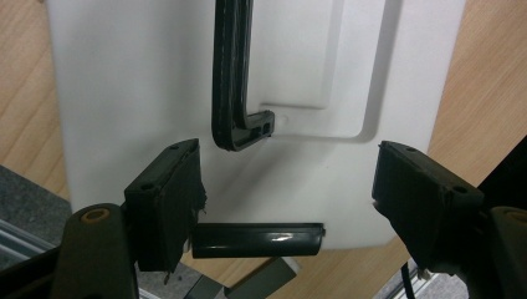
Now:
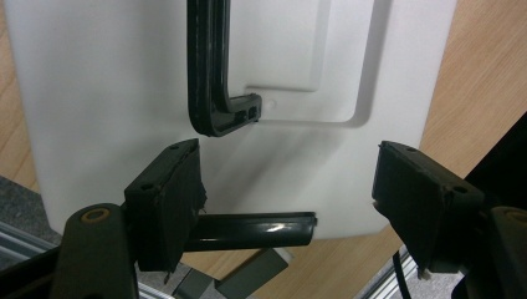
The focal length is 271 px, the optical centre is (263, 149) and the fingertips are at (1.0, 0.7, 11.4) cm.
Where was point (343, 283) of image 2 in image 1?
[351, 294]
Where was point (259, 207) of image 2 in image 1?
[269, 217]
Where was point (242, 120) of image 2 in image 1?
[257, 136]
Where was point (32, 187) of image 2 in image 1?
[59, 192]
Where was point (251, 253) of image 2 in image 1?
[260, 262]
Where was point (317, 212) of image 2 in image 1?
[325, 223]
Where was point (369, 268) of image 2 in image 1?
[377, 280]
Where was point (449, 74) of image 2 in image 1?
[453, 92]
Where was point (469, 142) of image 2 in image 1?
[475, 158]
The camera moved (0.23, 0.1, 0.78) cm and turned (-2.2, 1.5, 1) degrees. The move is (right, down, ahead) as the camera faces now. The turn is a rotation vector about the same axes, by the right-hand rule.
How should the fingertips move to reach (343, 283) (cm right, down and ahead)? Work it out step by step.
Match in image 1: (351, 294)
Lens distortion: small
With the camera's turn undone = (351, 294) rotated by (2.2, -1.5, -1) degrees = (344, 278)
Shift in y = 278 - 283 = -5 px, too small to triangulate
Depth ≈ 18.9 cm
Right of the camera = (x - centre x) · depth / focal length = (343 - 263) · 18.9 / 271 = 5.6 cm
Down from the camera = (y - centre y) · depth / focal length = (283 - 149) · 18.9 / 271 = 9.3 cm
Offset = (right, down, depth) - fingertips = (5.6, 9.3, 18.9) - (1.0, 0.7, 11.4) = (4.6, 8.6, 7.5) cm
Would closing now pinch that exact spot? no
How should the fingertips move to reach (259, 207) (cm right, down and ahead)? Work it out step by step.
Match in image 1: (269, 217)
Lens distortion: small
With the camera's turn undone = (269, 217) rotated by (2.2, -1.5, -1) degrees = (263, 206)
Shift in x = 263 - 259 = 4 px, too small to triangulate
Depth ≈ 13.0 cm
Right of the camera = (x - centre x) · depth / focal length = (259 - 263) · 13.0 / 271 = -0.2 cm
Down from the camera = (y - centre y) · depth / focal length = (207 - 149) · 13.0 / 271 = 2.8 cm
Offset = (right, down, depth) - fingertips = (-0.2, 2.8, 13.0) - (1.0, 0.7, 11.4) = (-1.2, 2.1, 1.6) cm
Would closing now pinch that exact spot? no
